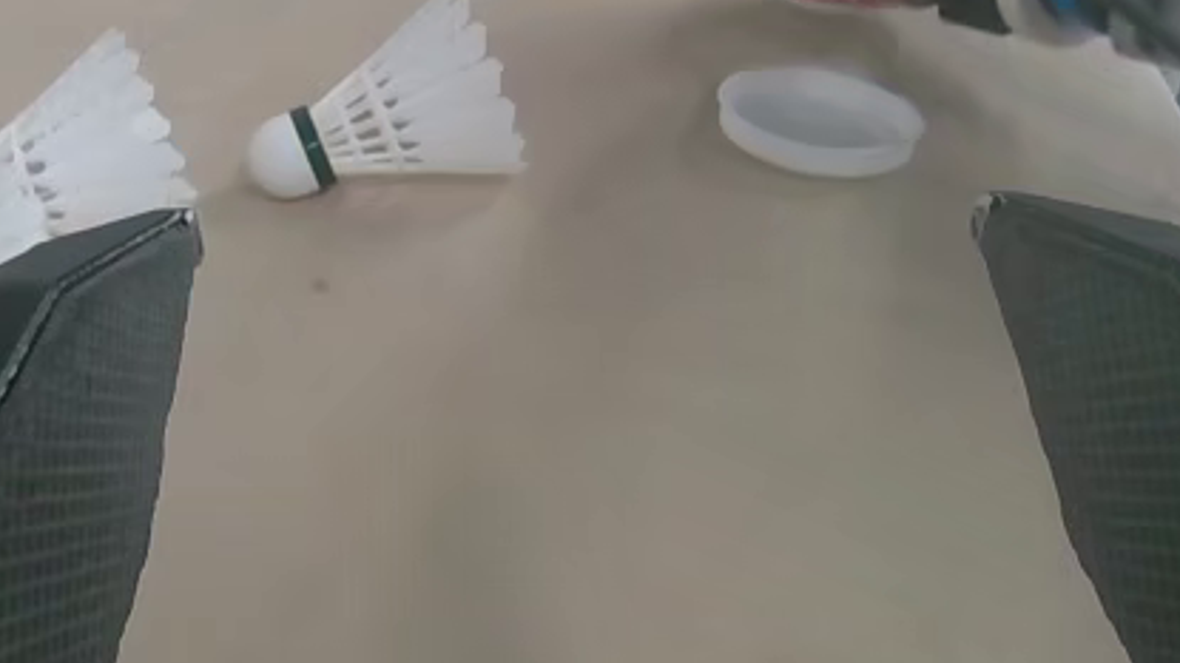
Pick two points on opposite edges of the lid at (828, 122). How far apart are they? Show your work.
Actual size ≈ 6.6 cm
Endpoints: (721, 113), (922, 131)
Size in pixels = sqrt((922 - 721)^2 + (131 - 113)^2) = 202 px
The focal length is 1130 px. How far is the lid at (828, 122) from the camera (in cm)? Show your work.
Distance = focal length * actual size / size in pixels = 1130 * 6.6 / 202 = 36.9 cm
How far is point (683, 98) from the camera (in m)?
0.40
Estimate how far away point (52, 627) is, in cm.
6.7
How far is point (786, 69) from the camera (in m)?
0.41
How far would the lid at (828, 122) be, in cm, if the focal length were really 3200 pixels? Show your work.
Distance = focal length * actual size / size in pixels = 3200 * 6.6 / 202 = 104.6 cm
